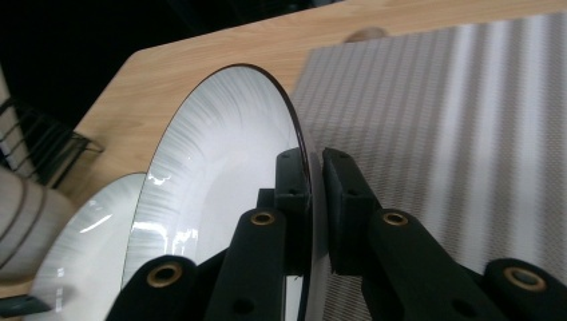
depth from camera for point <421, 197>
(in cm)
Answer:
Around 19.3 centimetres
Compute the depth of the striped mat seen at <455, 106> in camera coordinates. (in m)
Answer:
Around 0.215 metres
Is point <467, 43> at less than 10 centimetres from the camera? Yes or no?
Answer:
No
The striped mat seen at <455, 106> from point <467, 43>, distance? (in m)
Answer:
Around 0.067 metres
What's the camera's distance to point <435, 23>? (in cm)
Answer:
Around 26.9 centimetres
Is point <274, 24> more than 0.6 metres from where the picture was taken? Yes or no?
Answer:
No
